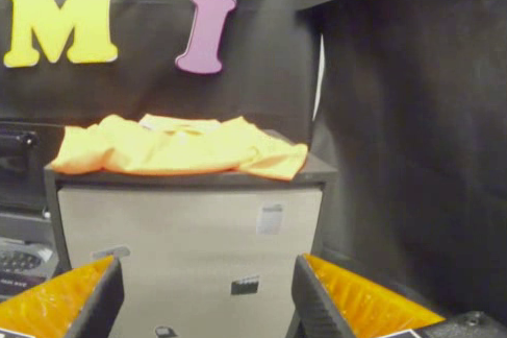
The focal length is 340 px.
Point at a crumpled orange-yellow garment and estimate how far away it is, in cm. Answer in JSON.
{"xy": [180, 147], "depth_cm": 47.5}
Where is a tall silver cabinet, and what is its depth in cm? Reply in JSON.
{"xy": [191, 293], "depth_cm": 42.6}
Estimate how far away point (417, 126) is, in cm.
62.0
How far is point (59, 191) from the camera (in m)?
0.367
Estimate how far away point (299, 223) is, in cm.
43.2
